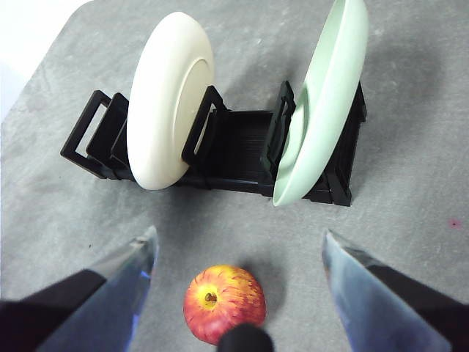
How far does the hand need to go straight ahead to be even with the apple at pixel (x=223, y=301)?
about 0.112m
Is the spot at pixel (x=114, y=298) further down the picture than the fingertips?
yes
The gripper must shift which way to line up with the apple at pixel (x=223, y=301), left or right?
left
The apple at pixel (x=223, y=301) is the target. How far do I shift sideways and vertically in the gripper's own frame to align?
0.014m left; 0.133m down
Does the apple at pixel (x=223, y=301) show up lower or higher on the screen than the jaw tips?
lower
